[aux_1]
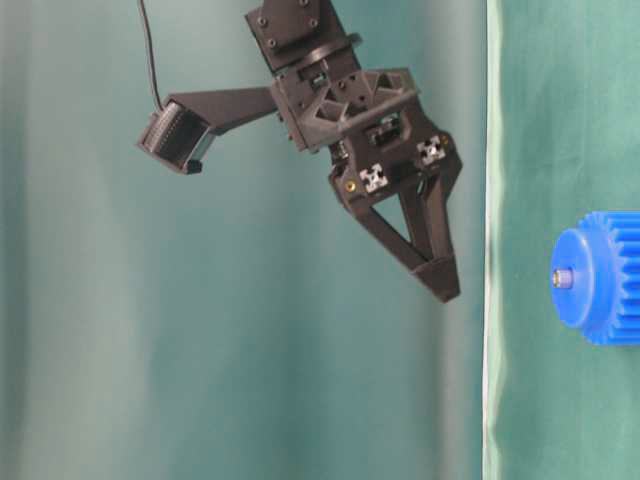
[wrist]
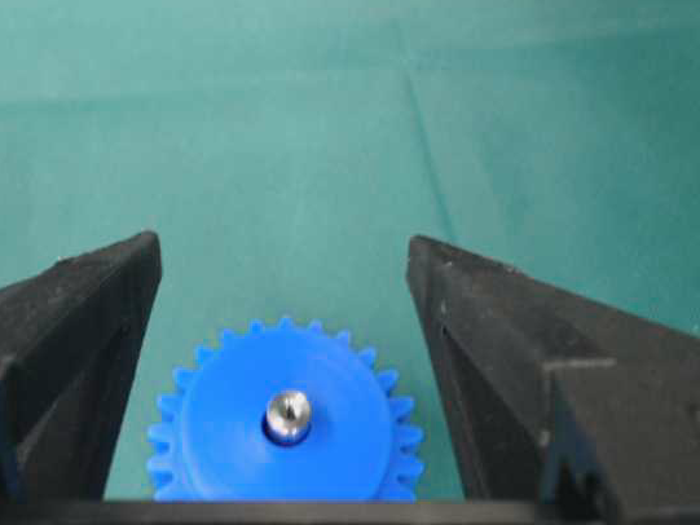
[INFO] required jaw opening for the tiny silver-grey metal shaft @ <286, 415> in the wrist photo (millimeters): 12
